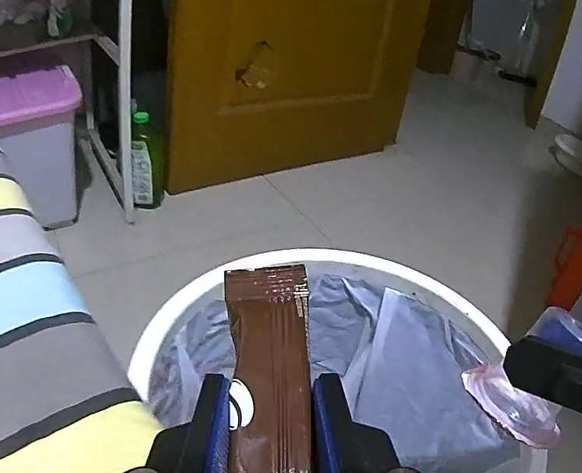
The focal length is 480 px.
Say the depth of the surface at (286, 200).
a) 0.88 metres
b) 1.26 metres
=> b) 1.26 metres
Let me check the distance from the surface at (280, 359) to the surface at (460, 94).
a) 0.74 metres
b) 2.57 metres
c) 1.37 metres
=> b) 2.57 metres
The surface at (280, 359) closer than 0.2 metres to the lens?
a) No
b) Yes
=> b) Yes
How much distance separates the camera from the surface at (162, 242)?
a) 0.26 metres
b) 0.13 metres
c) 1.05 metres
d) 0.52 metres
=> c) 1.05 metres
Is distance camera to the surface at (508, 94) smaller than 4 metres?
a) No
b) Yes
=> b) Yes
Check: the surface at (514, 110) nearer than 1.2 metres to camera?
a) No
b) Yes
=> a) No
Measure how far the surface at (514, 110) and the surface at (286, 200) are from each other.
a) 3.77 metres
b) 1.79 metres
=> b) 1.79 metres
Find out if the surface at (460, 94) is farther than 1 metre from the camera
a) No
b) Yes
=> b) Yes
